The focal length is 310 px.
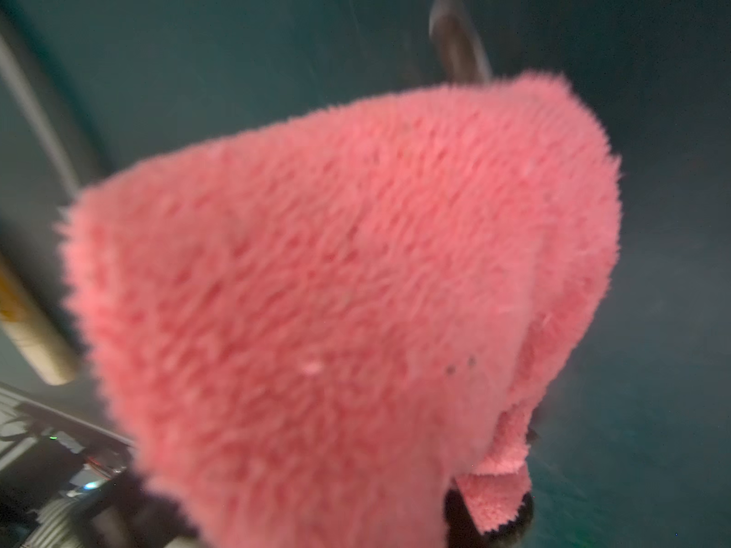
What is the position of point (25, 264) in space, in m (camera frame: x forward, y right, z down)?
(0.273, -0.273, -0.008)

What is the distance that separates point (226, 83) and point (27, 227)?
22.4cm

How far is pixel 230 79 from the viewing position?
127 mm

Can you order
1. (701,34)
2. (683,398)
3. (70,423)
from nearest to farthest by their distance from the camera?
(701,34) → (683,398) → (70,423)

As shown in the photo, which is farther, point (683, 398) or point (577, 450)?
point (577, 450)

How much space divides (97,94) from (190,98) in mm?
57

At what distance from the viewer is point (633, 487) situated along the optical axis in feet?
0.48

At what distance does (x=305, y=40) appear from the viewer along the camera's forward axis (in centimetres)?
10.9

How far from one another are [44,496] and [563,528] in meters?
0.55

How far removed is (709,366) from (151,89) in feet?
0.83

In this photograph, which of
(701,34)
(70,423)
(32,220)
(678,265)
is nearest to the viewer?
(701,34)

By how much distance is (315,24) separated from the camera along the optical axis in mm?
105

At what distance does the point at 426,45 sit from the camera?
0.10 metres

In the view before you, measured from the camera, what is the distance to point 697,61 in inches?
2.88

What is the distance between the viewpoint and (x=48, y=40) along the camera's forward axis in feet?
0.50

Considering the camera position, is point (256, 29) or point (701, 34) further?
point (256, 29)

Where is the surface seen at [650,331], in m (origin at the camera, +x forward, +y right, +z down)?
(0.109, 0.109, 0.020)

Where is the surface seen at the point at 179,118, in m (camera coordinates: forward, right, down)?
(0.145, -0.083, -0.065)

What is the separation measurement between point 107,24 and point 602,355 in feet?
0.80

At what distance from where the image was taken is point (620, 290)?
106 millimetres

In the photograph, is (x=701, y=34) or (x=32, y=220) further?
(x=32, y=220)

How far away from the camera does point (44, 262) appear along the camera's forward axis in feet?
0.85

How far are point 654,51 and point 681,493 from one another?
0.18 m
